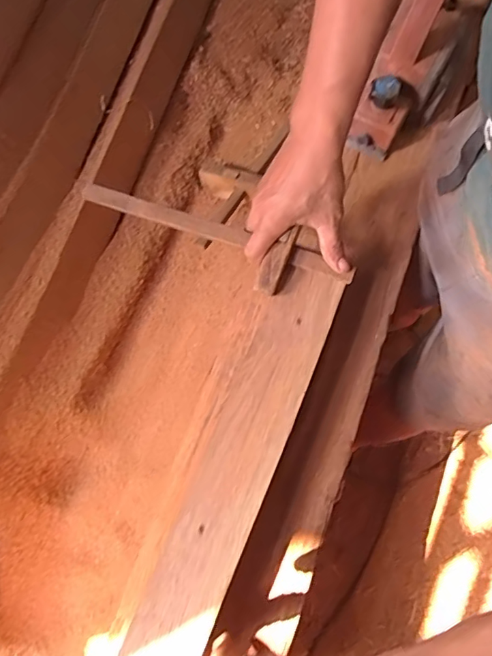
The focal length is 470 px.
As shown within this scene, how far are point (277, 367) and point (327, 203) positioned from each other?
0.179 m

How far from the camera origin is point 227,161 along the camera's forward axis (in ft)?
3.009

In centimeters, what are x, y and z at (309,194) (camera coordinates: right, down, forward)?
(6.4, -13.4, 47.3)

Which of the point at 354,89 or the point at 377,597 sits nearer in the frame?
the point at 354,89

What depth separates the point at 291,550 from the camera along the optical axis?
1.831ft

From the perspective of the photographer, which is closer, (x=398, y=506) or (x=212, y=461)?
(x=212, y=461)

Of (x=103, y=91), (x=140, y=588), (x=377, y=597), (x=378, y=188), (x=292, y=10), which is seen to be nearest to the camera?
(x=140, y=588)

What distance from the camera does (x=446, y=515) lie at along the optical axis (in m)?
1.211

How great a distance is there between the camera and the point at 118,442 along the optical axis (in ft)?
2.630

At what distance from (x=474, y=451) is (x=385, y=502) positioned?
0.890ft

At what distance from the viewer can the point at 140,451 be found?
2.575ft

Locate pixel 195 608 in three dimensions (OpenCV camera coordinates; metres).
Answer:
(-0.049, 0.269, 0.450)

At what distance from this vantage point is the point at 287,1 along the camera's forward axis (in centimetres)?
99.7

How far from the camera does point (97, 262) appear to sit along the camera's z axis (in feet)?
2.678

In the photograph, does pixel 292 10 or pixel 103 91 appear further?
pixel 292 10

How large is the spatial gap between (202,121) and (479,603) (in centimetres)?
126.7

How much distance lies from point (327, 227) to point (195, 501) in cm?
31.6

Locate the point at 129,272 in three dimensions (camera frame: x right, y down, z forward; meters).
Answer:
(-0.205, -0.098, 0.828)

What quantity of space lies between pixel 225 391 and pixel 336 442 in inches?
6.07

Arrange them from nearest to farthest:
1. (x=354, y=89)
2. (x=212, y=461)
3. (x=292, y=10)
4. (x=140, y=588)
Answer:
(x=354, y=89), (x=212, y=461), (x=140, y=588), (x=292, y=10)

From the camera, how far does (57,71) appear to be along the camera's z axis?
780mm

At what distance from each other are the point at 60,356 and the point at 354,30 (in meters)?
0.623

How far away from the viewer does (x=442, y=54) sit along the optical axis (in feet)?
2.013
